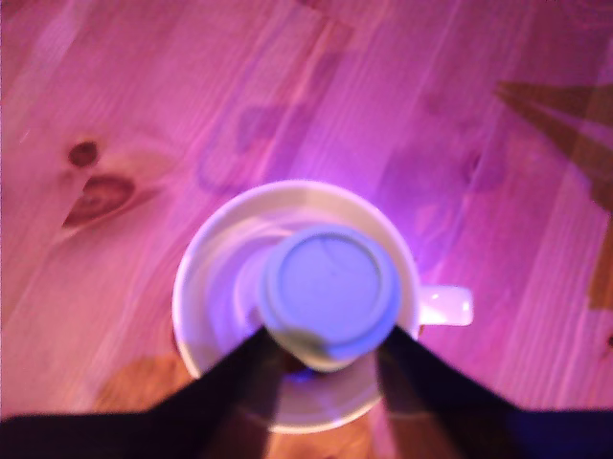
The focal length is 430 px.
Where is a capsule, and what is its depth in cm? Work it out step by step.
Location: (328, 292)
Edges: (293, 235), (365, 353)
Span in the image = √((365 - 293)² + (353 - 235)²) = 138 px
Real span ≈ 3.1 cm
Distance = focal length × real span / span in the image = 430 × 3.1 / 138 = 9.7 cm
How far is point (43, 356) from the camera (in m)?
0.21
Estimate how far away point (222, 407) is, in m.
0.08
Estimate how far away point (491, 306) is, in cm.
22.6
